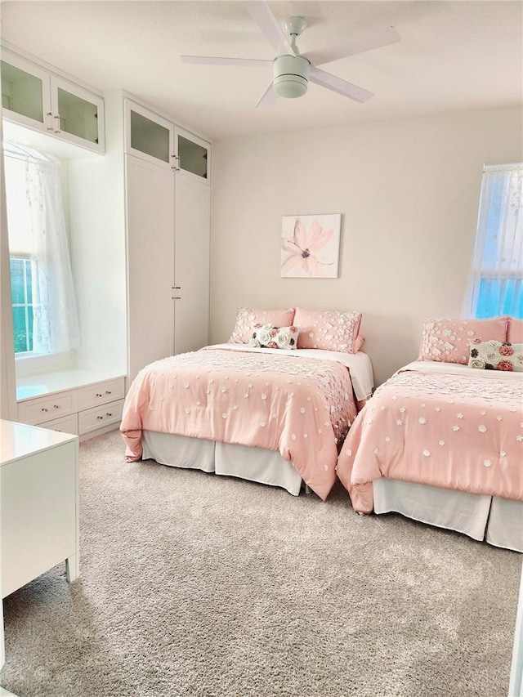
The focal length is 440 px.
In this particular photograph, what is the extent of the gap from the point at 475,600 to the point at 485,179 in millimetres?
3081

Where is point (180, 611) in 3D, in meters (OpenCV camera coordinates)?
(-0.29, 0.94, 1.55)

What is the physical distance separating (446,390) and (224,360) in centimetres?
139

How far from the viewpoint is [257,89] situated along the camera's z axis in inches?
124

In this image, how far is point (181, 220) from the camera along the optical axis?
13.2 ft

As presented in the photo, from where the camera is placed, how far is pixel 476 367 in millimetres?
2963

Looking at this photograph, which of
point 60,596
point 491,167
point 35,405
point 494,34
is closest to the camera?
point 60,596

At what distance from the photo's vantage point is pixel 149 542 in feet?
6.45

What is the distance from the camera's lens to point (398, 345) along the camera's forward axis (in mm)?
3883

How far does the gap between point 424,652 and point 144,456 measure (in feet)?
6.59

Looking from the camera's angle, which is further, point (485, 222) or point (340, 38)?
point (485, 222)

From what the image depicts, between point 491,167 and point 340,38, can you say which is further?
point 491,167

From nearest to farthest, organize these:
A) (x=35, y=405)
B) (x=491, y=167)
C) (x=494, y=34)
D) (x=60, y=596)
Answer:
(x=60, y=596)
(x=494, y=34)
(x=35, y=405)
(x=491, y=167)

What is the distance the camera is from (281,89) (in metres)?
2.35

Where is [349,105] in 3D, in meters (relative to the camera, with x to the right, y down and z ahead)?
(0.69, -1.90, 3.42)

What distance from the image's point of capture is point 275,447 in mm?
2447

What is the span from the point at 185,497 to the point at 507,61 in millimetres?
3210

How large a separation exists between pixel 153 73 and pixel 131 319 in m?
1.74

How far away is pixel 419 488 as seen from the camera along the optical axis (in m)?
2.16

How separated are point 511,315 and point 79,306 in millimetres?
3502

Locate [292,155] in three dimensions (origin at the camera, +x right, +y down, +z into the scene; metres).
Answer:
(0.30, -1.82, 4.10)

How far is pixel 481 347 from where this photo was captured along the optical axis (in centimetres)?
301
